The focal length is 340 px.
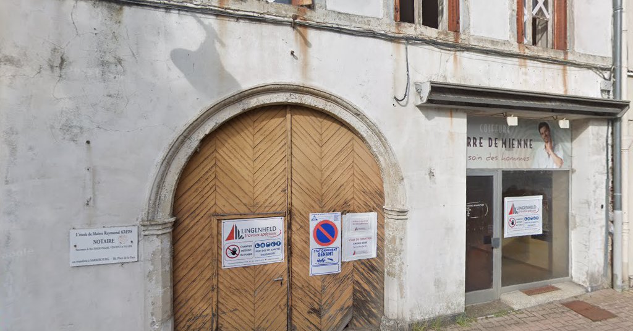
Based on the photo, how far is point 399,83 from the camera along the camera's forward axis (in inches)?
180

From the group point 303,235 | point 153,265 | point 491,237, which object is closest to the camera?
point 153,265

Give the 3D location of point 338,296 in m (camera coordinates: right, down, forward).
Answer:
(0.30, 1.77, 4.55)

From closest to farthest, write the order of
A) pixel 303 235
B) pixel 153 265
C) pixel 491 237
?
pixel 153 265 → pixel 303 235 → pixel 491 237

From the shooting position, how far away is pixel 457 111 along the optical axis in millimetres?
4816

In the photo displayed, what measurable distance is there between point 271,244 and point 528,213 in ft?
14.5

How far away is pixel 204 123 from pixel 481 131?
4194mm

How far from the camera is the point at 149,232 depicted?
141 inches

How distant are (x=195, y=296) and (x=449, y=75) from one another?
14.7 ft

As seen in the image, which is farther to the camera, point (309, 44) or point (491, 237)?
point (491, 237)

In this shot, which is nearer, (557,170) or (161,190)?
(161,190)

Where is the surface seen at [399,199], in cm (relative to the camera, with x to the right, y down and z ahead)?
(111, 46, 452)

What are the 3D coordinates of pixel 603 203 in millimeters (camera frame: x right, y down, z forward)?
(4930, 659, 5766)

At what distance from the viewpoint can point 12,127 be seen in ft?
10.5

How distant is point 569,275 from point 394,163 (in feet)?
13.9

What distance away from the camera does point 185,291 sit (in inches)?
154

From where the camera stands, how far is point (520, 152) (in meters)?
5.62

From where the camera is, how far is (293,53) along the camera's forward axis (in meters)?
4.11

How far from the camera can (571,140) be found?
238 inches

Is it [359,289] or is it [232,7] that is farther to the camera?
[359,289]

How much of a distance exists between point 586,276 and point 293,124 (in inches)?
222

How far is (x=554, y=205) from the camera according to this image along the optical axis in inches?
233

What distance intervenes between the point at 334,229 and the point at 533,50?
14.0 ft
